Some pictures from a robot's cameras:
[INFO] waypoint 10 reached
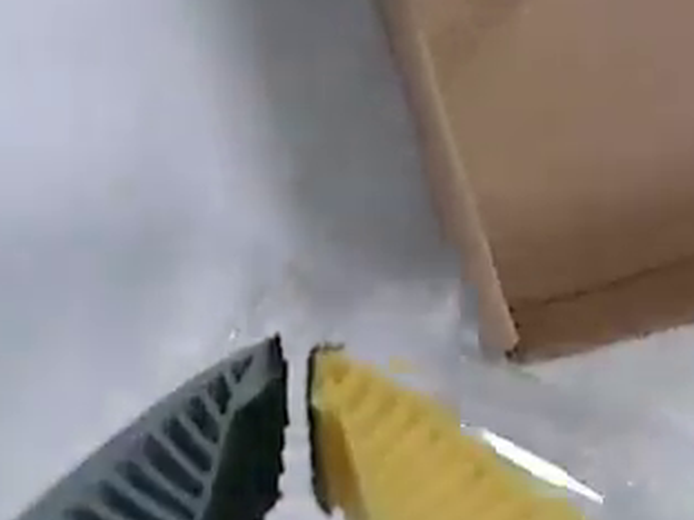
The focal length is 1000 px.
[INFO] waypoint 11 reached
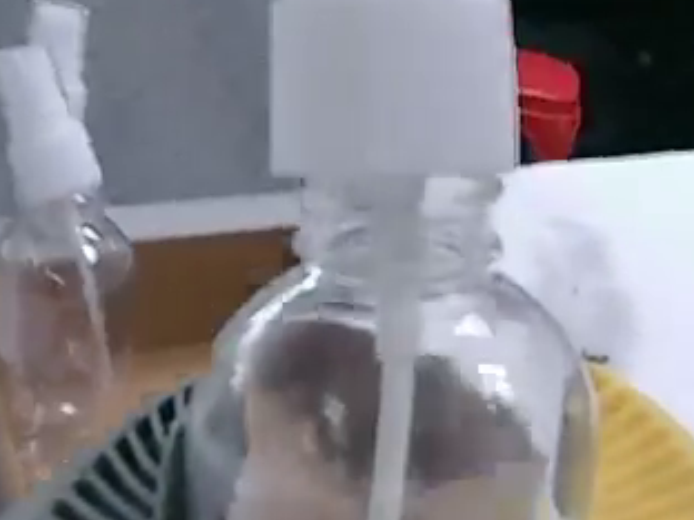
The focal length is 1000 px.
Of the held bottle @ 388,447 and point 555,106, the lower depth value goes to the held bottle @ 388,447.
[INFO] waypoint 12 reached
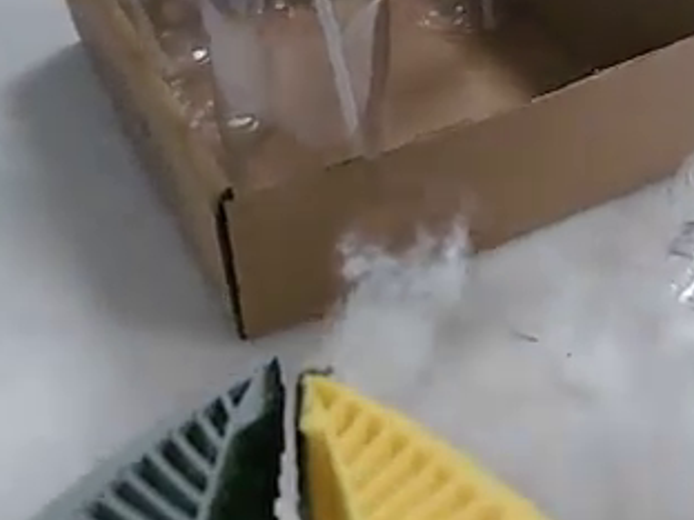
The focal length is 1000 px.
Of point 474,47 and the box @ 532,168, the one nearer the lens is the box @ 532,168.
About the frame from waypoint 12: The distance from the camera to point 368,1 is two hundred eight millimetres.
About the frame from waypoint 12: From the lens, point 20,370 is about two hundred fifty-six millimetres away.
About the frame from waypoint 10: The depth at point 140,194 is two hundred twenty-five millimetres.
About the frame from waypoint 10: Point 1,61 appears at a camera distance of two hundred twenty-seven millimetres.
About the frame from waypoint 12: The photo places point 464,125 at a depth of two hundred thirty-seven millimetres.
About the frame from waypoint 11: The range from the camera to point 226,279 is four hundred fourteen millimetres.
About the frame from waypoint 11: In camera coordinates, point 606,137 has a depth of one thousand nine hundred forty-eight millimetres.
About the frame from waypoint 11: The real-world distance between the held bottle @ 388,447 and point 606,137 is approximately one thousand nine hundred thirteen millimetres.
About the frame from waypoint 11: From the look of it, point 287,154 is one hundred twenty-one millimetres from the camera.
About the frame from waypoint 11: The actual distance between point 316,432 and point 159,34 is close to three hundred sixty-nine millimetres.
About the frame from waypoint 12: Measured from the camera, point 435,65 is three hundred thirty-six millimetres away.
